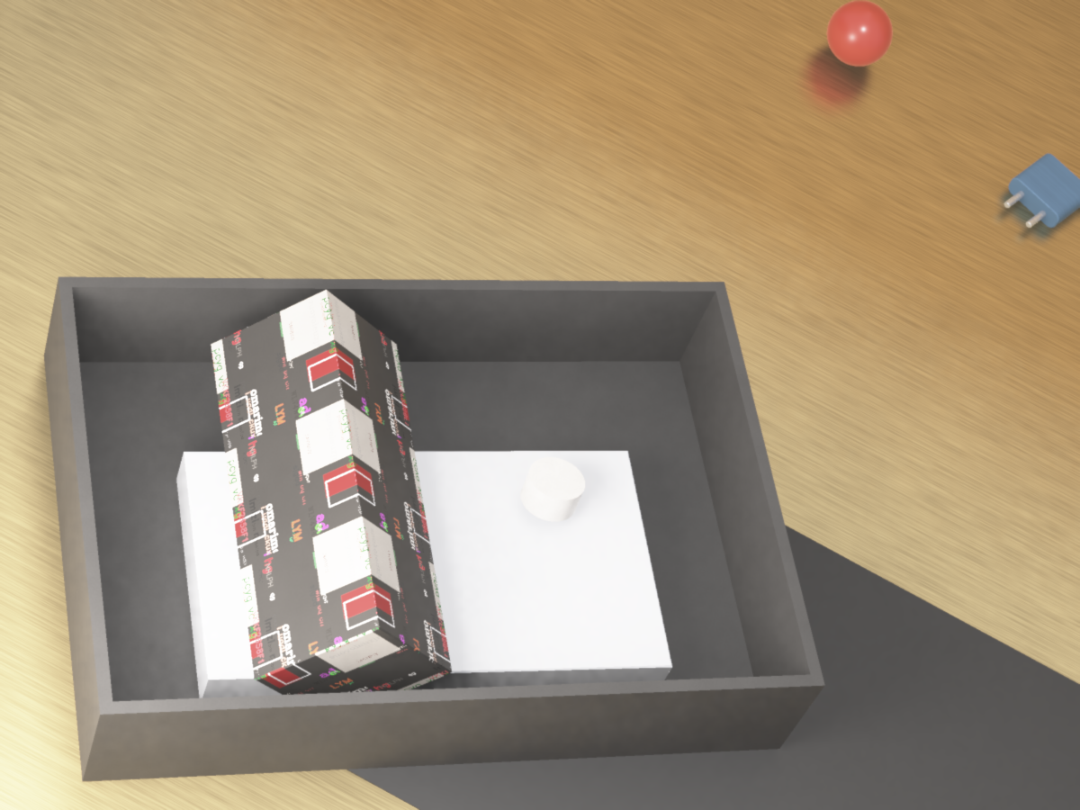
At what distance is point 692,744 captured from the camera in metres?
1.479

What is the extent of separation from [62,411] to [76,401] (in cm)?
3.1

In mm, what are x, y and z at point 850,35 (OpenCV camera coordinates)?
(201, -239, 1775)

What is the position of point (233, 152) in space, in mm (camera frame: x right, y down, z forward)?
(-183, -150, 1637)

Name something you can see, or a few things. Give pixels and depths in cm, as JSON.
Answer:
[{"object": "box", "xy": [328, 505], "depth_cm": 140.5}]

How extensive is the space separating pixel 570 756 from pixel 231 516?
0.725 feet

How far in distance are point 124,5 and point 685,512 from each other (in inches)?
18.40

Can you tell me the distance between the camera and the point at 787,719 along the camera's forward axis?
147.2cm

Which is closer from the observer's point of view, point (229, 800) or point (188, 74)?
point (229, 800)

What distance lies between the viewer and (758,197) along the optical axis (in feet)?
5.651

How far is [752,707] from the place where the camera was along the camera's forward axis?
145.1cm

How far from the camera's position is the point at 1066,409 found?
1.690 metres

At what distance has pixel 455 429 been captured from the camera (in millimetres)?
1562

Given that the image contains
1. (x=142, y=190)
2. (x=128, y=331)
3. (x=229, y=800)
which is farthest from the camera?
(x=142, y=190)

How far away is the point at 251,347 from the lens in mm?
1474

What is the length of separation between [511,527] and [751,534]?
5.30 inches

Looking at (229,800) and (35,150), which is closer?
(229,800)

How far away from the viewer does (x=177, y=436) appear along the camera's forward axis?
1513 mm
